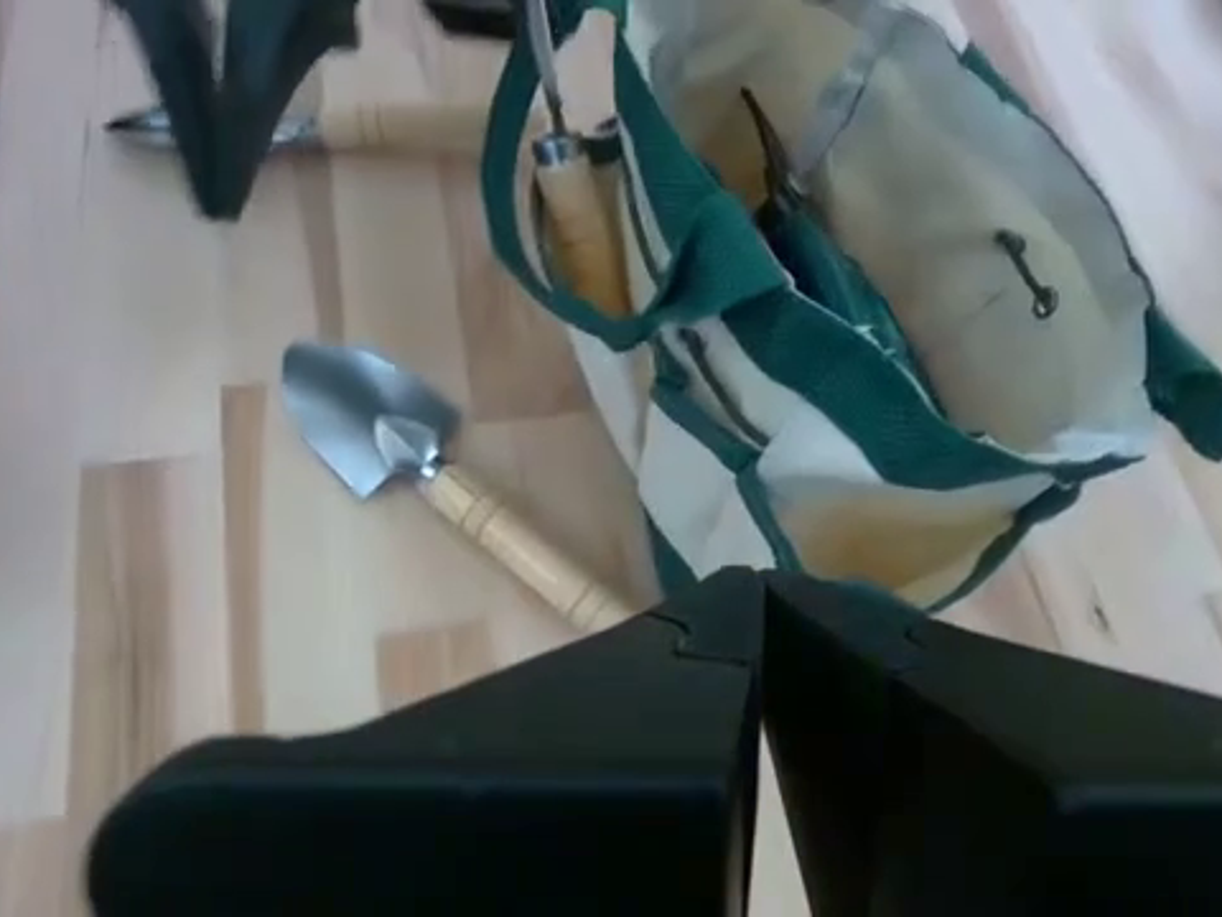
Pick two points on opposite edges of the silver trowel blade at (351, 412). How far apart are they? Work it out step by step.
Real size ≈ 4.3 cm
Edge pixels: (315, 449), (398, 366)
Size in pixels = sqrt((398 - 315)^2 + (449 - 366)^2) = 117 px
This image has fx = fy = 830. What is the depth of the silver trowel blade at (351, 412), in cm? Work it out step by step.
Distance = focal length * real size / size in pixels = 830 * 4.3 / 117 = 30.5 cm
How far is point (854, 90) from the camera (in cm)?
27.7
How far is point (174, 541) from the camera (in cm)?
27.3
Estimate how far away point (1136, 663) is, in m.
0.333
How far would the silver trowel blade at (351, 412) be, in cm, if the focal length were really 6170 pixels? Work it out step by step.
Distance = focal length * real size / size in pixels = 6170 * 4.3 / 117 = 226.8 cm
